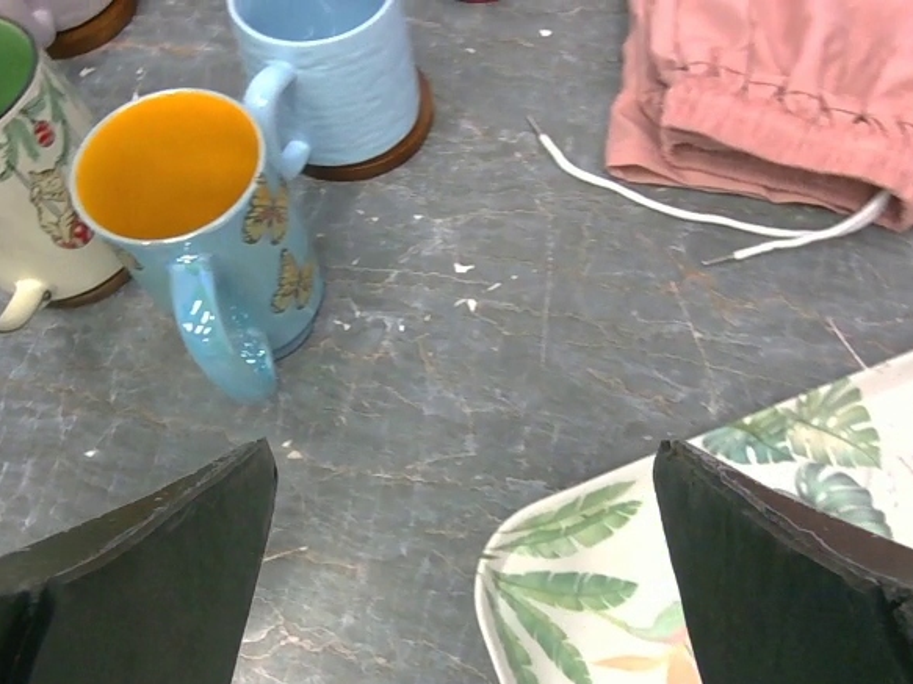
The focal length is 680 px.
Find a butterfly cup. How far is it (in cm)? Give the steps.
Pixel: (180, 188)
Endpoints: (121, 109), (303, 340)
Size in pixels = √((303 − 121)² + (340 − 109)²) = 294 px
Actual size ≈ 13.8 cm
Depth = focal length × actual size ÷ size in pixels = 680 × 13.8 ÷ 294 = 31.9 cm
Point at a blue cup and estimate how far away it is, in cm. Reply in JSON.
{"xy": [332, 97], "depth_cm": 36.7}
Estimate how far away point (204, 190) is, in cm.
35.0
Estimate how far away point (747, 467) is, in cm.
34.0
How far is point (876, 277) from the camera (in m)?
0.388
